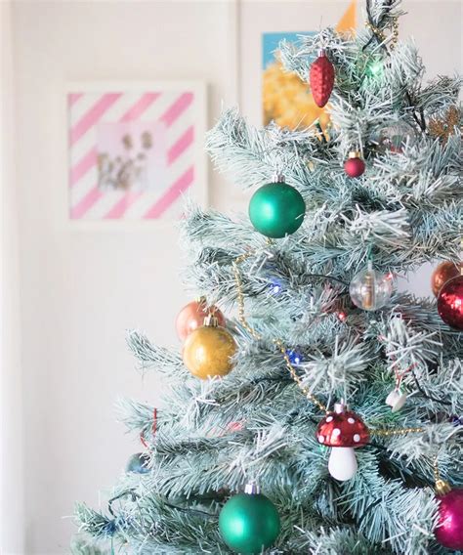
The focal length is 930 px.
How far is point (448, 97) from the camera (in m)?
1.15
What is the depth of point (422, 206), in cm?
107.7
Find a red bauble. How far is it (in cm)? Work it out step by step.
Pixel: (321, 79)
Edges: (320, 106), (322, 52)
Span in pixels = √((322 - 320)² + (106 - 52)²) = 54 px
True span ≈ 6.3 cm
Depth = focal length · true span / span in pixels = 930 · 6.3 / 54 = 108.5 cm
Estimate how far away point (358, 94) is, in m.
1.11
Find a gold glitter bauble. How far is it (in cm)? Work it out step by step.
Pixel: (209, 352)
Edges: (193, 375), (224, 327)
Span in pixels = √((224 - 193)² + (375 - 327)²) = 57 px
True span ≈ 6.7 cm
Depth = focal length · true span / span in pixels = 930 · 6.7 / 57 = 109.3 cm
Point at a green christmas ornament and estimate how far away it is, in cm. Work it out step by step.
Pixel: (249, 522)
Edges: (246, 553), (252, 485)
Span in pixels = √((252 - 246)² + (553 - 485)²) = 68 px
True span ≈ 7.6 cm
Depth = focal length · true span / span in pixels = 930 · 7.6 / 68 = 103.9 cm
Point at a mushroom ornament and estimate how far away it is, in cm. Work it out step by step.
Pixel: (342, 440)
Edges: (341, 403), (343, 481)
Span in pixels = √((343 - 341)² + (481 - 403)²) = 78 px
True span ≈ 8.5 cm
Depth = focal length · true span / span in pixels = 930 · 8.5 / 78 = 101.3 cm
